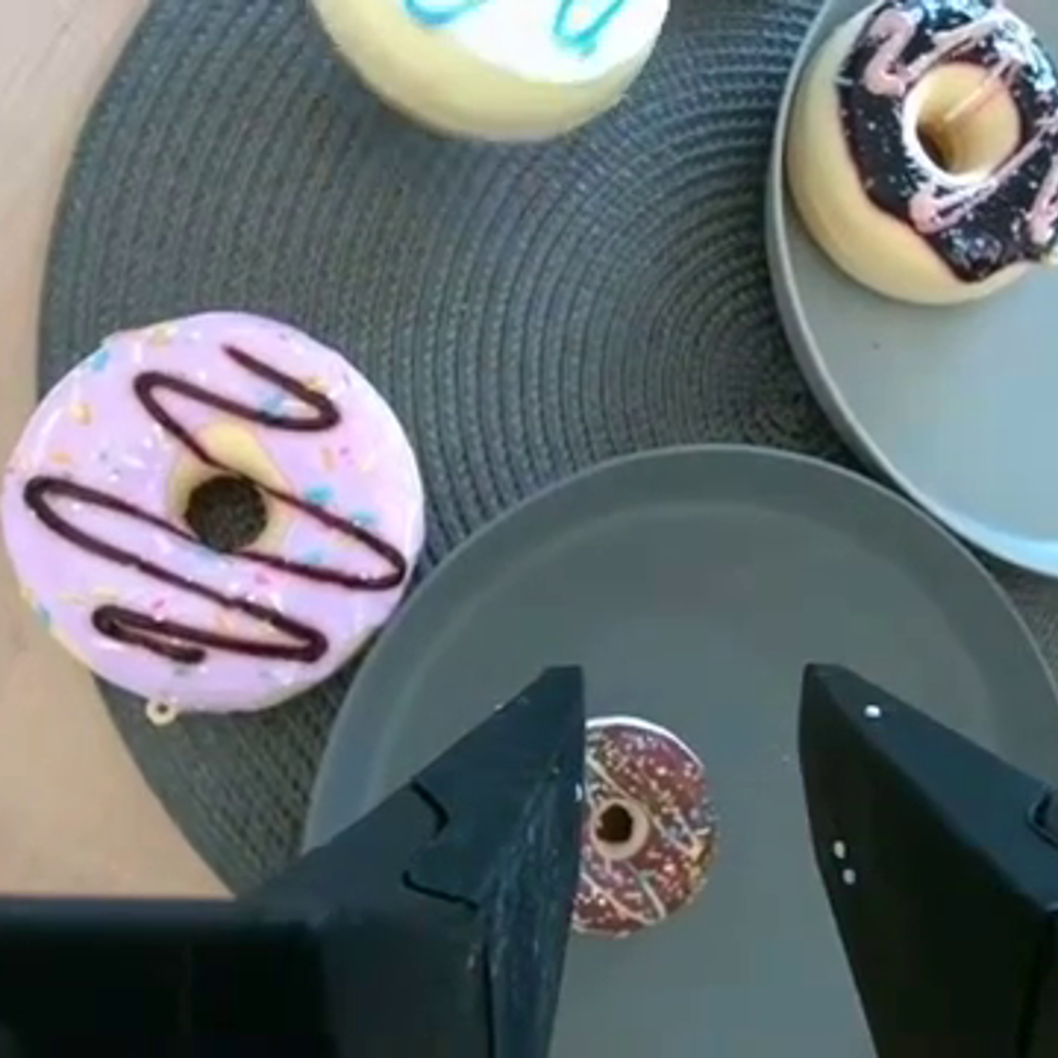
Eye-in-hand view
the mini brown sprinkled donut seen at (x=648, y=836)-the chocolate-iced donut seen at (x=936, y=121) closer to camera: The mini brown sprinkled donut.
